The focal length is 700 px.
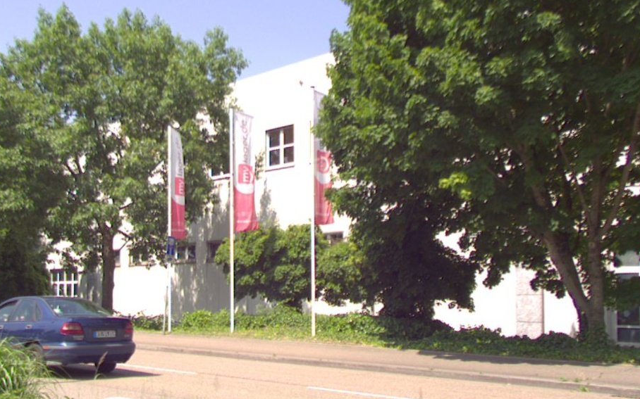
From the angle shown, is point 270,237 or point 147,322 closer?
point 147,322

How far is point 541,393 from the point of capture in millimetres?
10908

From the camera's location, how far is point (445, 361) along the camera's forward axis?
1519cm

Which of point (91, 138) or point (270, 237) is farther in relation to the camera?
point (91, 138)

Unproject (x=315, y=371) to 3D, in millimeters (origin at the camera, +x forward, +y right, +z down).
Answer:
(13636, -99, 3288)

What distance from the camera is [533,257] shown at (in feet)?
72.1

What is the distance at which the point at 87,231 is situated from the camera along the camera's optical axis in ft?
88.8

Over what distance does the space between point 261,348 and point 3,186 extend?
14963 mm

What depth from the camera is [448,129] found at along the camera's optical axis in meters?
14.8

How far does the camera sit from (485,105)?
13969mm

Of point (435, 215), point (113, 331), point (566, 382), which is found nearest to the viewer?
point (113, 331)

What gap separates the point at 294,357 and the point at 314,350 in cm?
177

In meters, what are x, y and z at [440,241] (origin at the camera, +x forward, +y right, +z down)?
(22.52, 3.68, 1.28)

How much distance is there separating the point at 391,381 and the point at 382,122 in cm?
553

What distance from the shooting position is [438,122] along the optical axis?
15.6 meters

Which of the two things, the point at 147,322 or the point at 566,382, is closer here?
the point at 147,322

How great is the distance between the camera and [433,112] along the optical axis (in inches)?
551

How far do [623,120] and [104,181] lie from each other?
19.3m

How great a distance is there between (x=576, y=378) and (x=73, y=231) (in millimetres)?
20239

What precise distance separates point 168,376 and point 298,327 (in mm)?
10453

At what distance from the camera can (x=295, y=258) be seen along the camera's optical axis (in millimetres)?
24643

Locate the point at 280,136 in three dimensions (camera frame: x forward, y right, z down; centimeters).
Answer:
(3651, -211, -309)

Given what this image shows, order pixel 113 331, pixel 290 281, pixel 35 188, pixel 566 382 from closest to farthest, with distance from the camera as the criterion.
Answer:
pixel 113 331 → pixel 566 382 → pixel 290 281 → pixel 35 188
